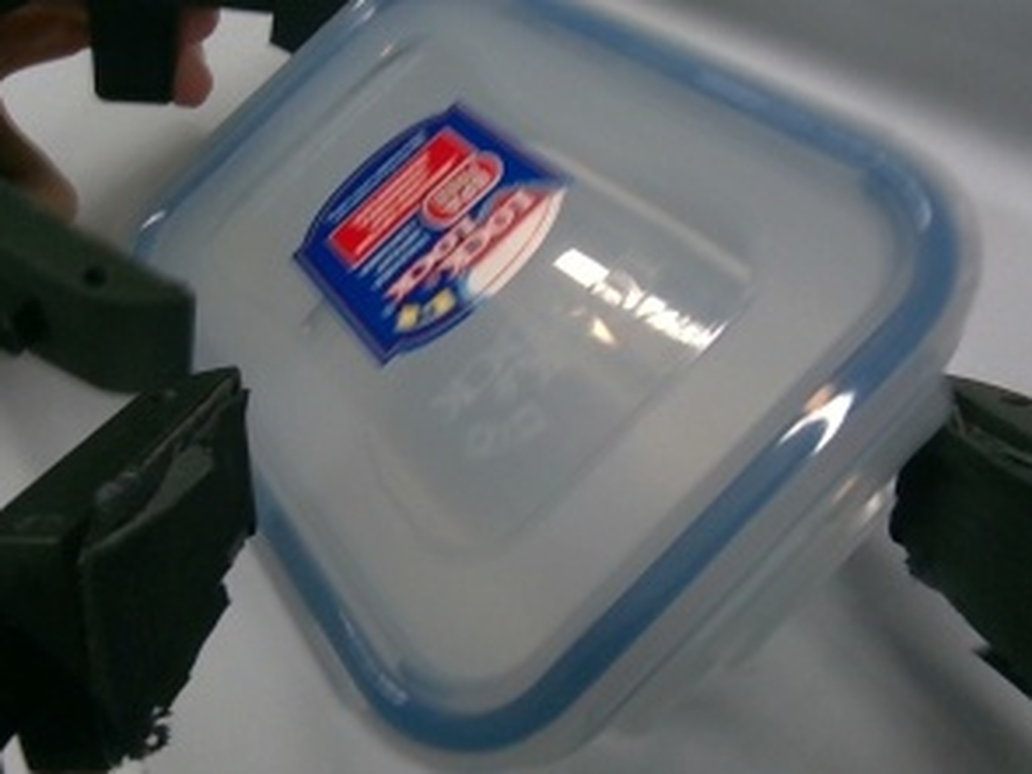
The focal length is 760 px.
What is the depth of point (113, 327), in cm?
11.4
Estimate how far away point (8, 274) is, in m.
0.115
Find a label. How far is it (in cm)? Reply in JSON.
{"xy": [432, 225], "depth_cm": 11.0}
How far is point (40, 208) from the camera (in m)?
0.117
